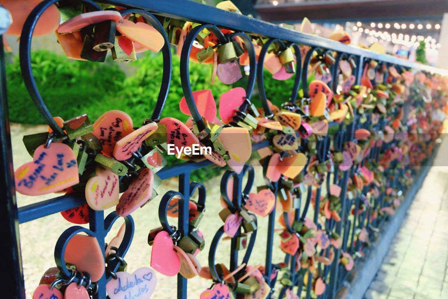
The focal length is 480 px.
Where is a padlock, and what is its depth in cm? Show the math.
Position in the image: (111, 164)
Edge pixels: (95, 156), (126, 172)
Apparent size = √((126 - 95)² + (172 - 156)²) = 35 px
Physical size ≈ 4.1 cm
Distance = focal length × physical size / apparent size = 480 × 4.1 / 35 = 56.2 cm
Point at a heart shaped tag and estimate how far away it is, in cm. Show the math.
Position in the image: (89, 20)
Edge pixels: (57, 28), (119, 13)
Apparent size = √((119 - 57)² + (28 - 13)²) = 64 px
Physical size ≈ 6.8 cm
Distance = focal length × physical size / apparent size = 480 × 6.8 / 64 = 51.0 cm
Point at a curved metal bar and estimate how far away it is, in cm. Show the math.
Position in the image: (165, 59)
Edge pixels: (147, 11), (160, 116)
Apparent size = √((160 - 147)² + (116 - 11)²) = 106 px
Physical size ≈ 13.9 cm
Distance = focal length × physical size / apparent size = 480 × 13.9 / 106 = 62.9 cm
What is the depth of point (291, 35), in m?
0.878
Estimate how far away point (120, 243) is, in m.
0.660
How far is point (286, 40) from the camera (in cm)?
88.2
